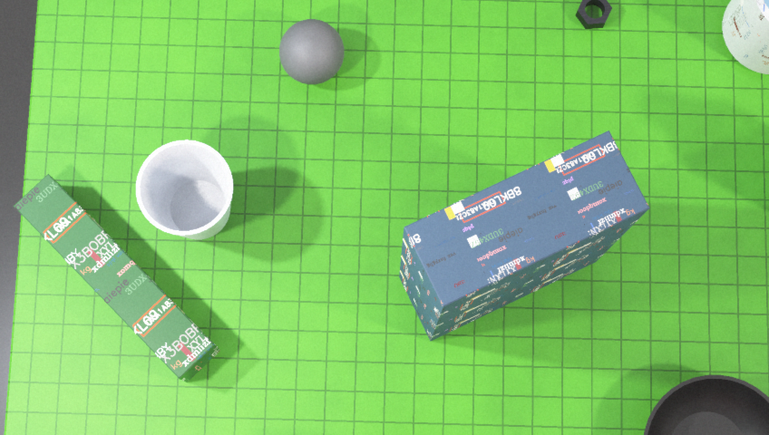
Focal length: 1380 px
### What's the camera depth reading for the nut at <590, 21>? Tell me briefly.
Roughly 116cm.

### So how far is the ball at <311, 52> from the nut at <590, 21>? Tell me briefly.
Roughly 24cm in a straight line.

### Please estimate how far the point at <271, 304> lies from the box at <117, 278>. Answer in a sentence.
My estimate is 13cm.

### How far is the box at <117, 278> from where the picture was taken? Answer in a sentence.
It's roughly 109cm from the lens.

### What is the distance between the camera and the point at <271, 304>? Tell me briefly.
Estimated at 113cm.

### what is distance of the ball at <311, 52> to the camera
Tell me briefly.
Somewhere near 112cm.

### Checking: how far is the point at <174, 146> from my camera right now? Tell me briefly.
Maybe 107cm.

